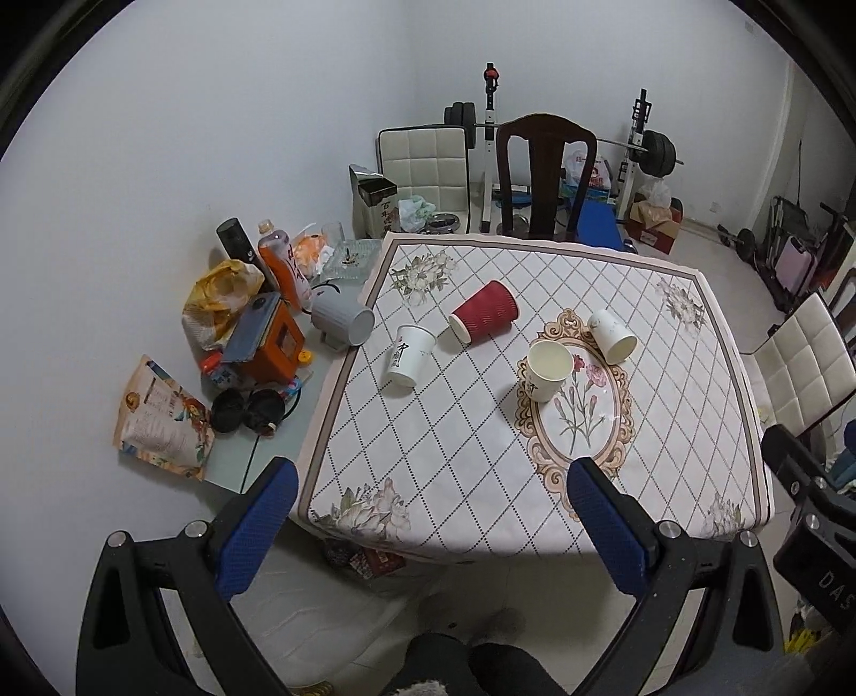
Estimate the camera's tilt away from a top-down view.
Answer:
About 37 degrees
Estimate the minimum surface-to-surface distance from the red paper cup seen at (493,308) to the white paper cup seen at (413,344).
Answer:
About 0.045 meters
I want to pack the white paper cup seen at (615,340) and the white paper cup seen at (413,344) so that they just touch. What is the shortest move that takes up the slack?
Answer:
About 0.285 meters
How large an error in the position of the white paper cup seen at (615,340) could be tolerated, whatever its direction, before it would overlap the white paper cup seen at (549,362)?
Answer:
About 0.097 meters
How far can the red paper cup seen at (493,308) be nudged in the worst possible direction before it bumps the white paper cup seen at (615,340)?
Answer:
About 0.138 meters
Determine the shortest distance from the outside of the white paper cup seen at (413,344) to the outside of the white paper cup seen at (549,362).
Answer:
About 0.155 meters
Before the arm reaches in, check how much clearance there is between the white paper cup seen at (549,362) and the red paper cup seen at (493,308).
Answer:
About 0.092 meters
